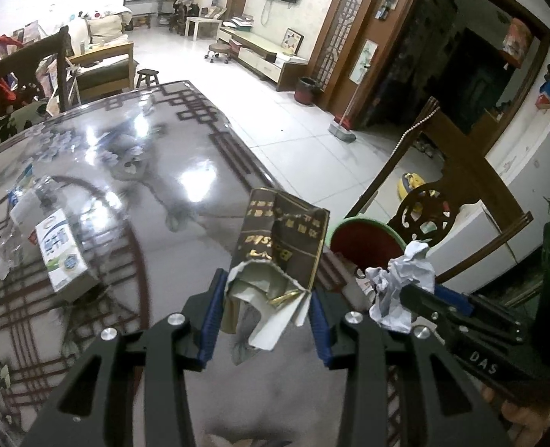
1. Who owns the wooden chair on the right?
The photo doesn't show who owns that chair.
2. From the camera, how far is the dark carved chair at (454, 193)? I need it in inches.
18.6
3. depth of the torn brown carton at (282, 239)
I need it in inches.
4.2
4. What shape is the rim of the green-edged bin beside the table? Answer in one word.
Round
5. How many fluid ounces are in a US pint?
A US pint contains 16 US fluid ounces.
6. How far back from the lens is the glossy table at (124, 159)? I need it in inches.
12.8
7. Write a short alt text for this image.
A robot gripper holds a torn packet above a shiny dark table in a tiled room, while another gripper on the right holds a crumpled wad.
